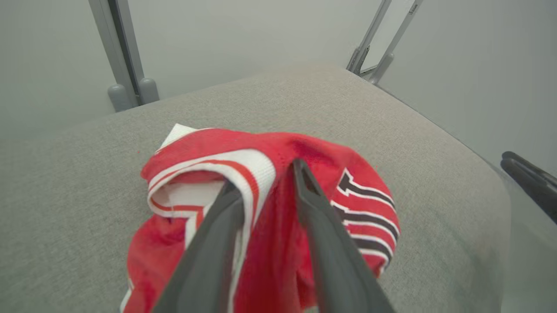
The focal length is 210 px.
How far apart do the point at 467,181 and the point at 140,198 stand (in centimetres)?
45.6

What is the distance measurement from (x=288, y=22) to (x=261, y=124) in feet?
1.80

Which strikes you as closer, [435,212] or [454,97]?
[435,212]

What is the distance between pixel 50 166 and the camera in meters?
0.21

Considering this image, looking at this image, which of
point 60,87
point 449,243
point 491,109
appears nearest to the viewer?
point 449,243

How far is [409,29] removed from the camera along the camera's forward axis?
3.381 feet

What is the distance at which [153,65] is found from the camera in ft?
1.71

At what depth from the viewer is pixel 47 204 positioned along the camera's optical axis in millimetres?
183

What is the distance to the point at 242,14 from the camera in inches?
22.76

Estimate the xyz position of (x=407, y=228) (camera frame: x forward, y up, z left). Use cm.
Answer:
(24.3, -9.1, -14.9)

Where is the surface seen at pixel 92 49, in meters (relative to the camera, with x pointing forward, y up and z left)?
(0.418, 0.204, 0.379)

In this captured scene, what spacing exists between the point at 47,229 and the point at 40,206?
0.092 ft

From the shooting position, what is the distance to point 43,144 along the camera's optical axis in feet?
0.77

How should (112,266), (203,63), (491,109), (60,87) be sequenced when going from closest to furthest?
(112,266), (60,87), (203,63), (491,109)

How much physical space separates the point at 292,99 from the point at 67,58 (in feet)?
1.48

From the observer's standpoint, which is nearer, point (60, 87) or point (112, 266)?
point (112, 266)

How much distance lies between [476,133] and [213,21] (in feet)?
3.79

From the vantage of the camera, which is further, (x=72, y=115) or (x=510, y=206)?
(x=72, y=115)

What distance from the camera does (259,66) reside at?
0.74 m

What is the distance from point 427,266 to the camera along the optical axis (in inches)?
8.64

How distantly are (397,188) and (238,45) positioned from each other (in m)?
0.58

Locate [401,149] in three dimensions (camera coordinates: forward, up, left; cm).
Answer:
(34.2, 0.1, -20.0)

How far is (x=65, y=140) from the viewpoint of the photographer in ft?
0.79
